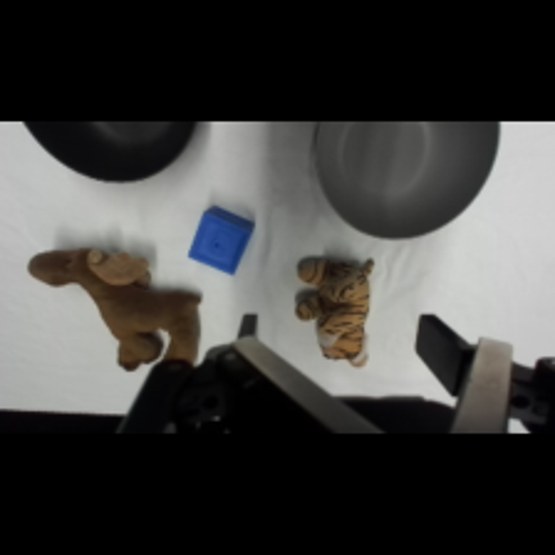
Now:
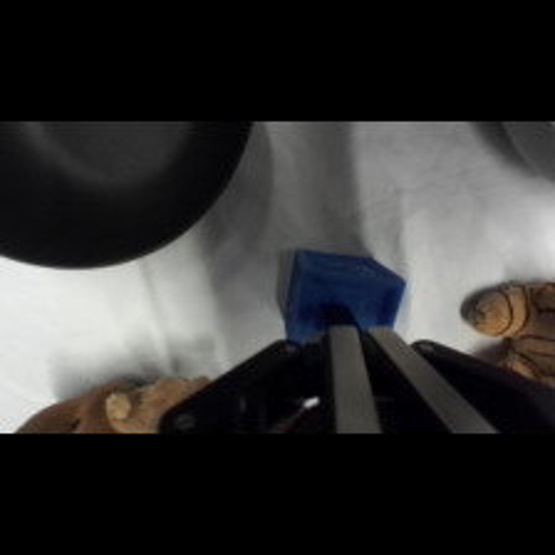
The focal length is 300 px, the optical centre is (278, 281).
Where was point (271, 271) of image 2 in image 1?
[198, 213]
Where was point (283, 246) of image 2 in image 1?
[207, 201]
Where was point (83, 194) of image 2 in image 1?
[103, 139]
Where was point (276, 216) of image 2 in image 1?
[207, 184]
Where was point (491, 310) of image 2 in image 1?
[306, 267]
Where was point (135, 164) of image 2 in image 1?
[136, 132]
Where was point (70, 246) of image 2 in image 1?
[93, 166]
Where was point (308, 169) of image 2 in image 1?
[229, 164]
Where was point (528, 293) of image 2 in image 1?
[329, 264]
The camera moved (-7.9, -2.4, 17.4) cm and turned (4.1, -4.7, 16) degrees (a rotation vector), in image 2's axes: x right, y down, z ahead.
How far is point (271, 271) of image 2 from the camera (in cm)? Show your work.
Same point in image 1: (198, 213)
Lens distortion: small
Corrected for the turn = (198, 213) rotated by (-4.1, 4.7, -16) degrees = (212, 257)
Parallax in x = 212 − 271 = -59 px
Pixels from centre = 212 − 278 = -66 px
Depth = (focal length × move right − pixels from centre × move ahead) ÷ parallax = (300 × (-7.9) − (-66) × 17.4) ÷ (-59) = (-2370 − (-1148.4)) ÷ (-59) = -1221.6 ÷ (-59) = 20.7 cm
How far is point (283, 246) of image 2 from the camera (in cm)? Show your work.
Same point in image 1: (207, 201)
Lens distortion: small
Corrected for the turn = (207, 201) rotated by (-4.1, 4.7, -16) degrees = (217, 243)
Parallax in x = 217 − 283 = -66 px
Pixels from centre = 217 − 278 = -61 px
Depth = (focal length × move right − pixels from centre × move ahead) ÷ parallax = (300 × (-7.9) − (-61) × 17.4) ÷ (-66) = (-2370 − (-1061.4)) ÷ (-66) = -1308.6 ÷ (-66) = 19.8 cm
